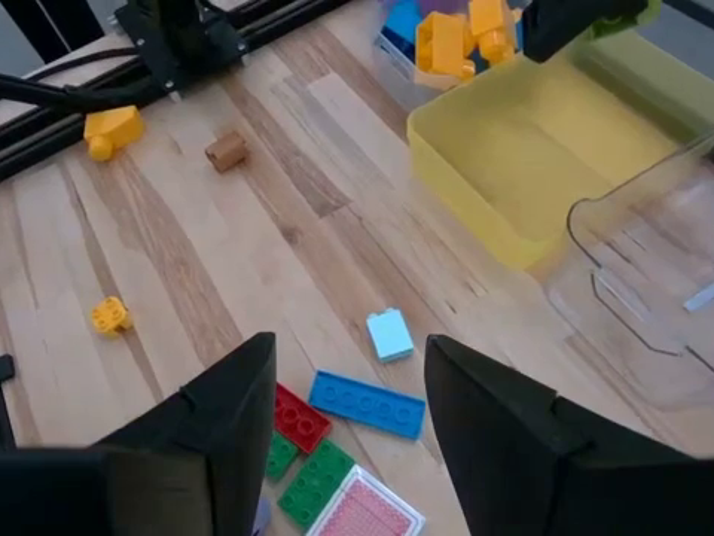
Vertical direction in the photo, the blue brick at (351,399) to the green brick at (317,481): down.
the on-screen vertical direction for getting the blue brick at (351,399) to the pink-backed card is down
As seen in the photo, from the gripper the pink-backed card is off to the right.
